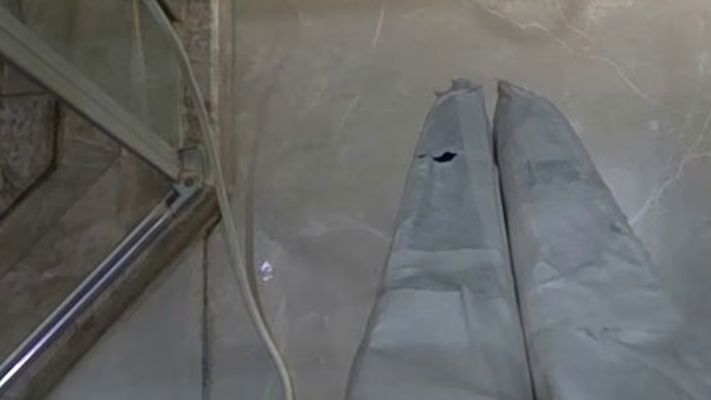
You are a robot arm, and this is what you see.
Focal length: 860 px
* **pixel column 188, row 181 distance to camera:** 643 mm
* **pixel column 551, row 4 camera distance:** 698 mm
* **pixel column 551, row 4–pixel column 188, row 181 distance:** 327 mm
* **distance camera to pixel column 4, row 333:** 646 mm
